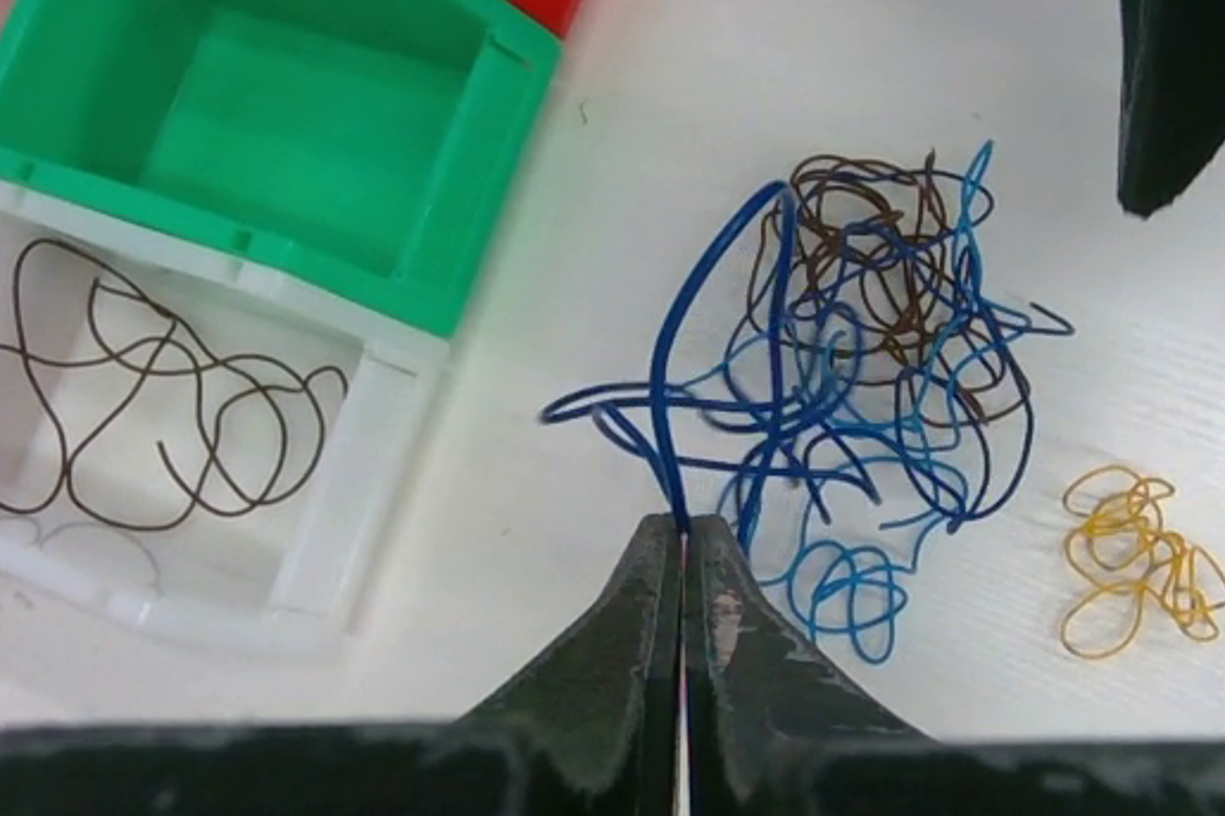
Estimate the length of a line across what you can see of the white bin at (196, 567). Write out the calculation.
Real size ≈ 12.0 cm
Opposite edges: (55, 594), (196, 246)
Size in pixels = √((196 - 55)² + (594 - 246)²) = 375 px
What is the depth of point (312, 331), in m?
0.402
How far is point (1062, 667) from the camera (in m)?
0.349
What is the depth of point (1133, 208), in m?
0.228
